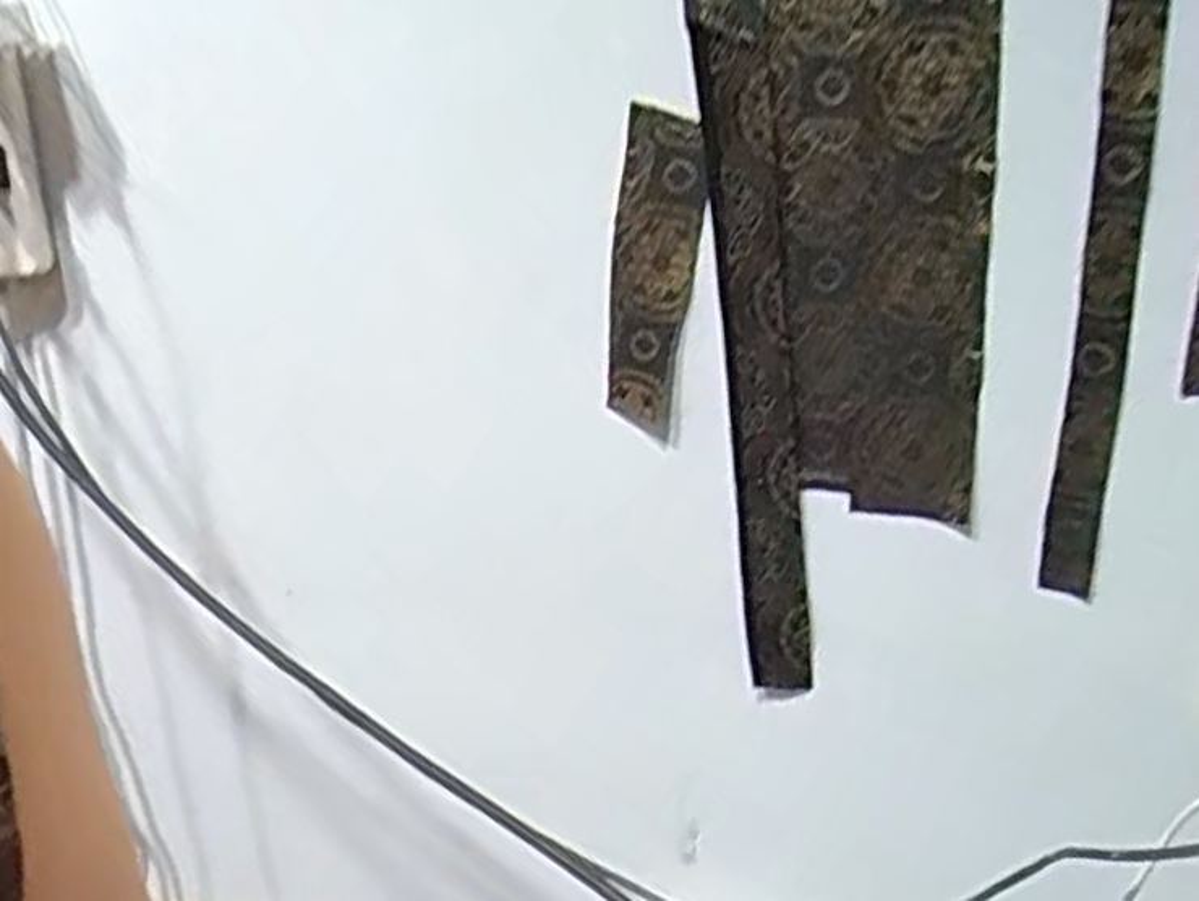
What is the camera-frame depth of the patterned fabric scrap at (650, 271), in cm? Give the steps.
Edges: (676, 113), (633, 425)
Physical size parallel to the image plane: about 17.5 cm
Size in the image = sqrt((676 - 633)^2 + (425 - 113)^2) = 315 px
Focal length: about 1200 px
Distance from the camera = focal length * physical size / size in the image = 1200 * 17.5 / 315 = 66.7 cm
